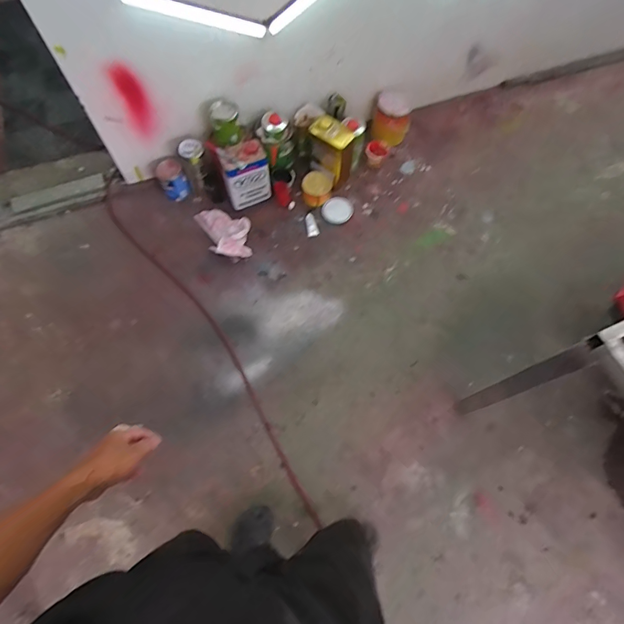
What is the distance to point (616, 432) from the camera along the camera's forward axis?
139.5cm

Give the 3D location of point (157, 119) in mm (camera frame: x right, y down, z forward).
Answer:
(-597, -743, 1574)

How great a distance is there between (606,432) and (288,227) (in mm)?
1377

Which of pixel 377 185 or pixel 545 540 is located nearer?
pixel 545 540

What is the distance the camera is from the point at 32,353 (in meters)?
1.53

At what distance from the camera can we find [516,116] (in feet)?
6.73

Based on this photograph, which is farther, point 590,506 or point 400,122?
point 400,122

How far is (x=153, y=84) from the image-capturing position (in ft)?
4.67

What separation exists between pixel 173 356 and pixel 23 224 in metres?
0.97

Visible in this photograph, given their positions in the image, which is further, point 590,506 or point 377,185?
point 377,185

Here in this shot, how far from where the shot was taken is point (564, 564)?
1.25m

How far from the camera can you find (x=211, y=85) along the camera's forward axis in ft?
4.93

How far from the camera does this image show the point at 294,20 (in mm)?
1363

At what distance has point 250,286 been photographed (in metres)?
1.57

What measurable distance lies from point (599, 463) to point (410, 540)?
2.299ft

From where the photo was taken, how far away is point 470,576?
1.24 m

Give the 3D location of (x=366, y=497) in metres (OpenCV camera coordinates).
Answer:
(0.174, 0.593, 1.302)

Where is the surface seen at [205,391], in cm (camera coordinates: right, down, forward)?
(-37.0, 27.5, 141.0)

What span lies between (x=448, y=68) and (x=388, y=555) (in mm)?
1984

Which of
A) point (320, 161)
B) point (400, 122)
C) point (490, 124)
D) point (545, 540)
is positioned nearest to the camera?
point (545, 540)

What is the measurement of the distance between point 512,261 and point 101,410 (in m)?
1.66

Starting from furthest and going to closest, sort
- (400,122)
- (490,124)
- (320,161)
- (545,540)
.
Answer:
(490,124), (400,122), (320,161), (545,540)

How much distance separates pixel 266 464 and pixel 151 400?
45.2 centimetres
